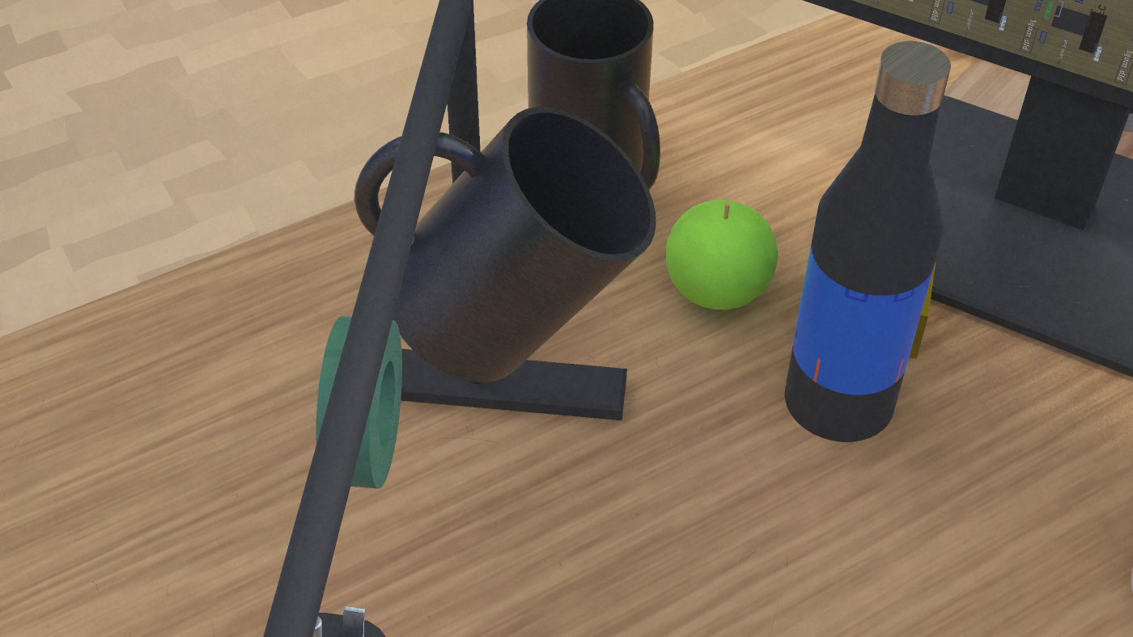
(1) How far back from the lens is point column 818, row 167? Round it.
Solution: It's roughly 95 cm from the lens.
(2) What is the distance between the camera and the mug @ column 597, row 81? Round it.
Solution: Maybe 85 cm.
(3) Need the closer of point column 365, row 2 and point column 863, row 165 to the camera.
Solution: Point column 863, row 165.
